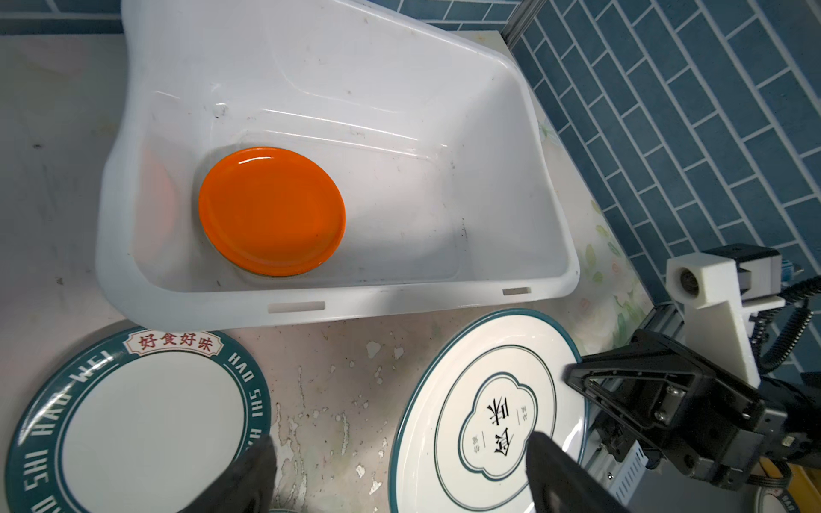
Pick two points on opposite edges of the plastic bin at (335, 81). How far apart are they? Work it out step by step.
True size ≈ 41.8 cm
Edge pixels: (106, 165), (545, 165)
Size in the image = 545 - 106 = 439 px
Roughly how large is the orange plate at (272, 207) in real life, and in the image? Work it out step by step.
True size ≈ 14.6 cm
Edge pixels: (272, 147), (272, 275)
Size in the image = 275 - 147 = 128 px
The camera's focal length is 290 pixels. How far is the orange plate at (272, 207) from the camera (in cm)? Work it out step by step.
Distance from the camera = focal length * true size / size in the image = 290 * 14.6 / 128 = 33.1 cm
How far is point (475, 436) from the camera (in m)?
0.197
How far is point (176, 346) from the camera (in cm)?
27.7
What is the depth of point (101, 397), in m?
0.251
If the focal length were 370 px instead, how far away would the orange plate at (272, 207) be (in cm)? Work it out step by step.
Distance from the camera = focal length * true size / size in the image = 370 * 14.6 / 128 = 42.2 cm
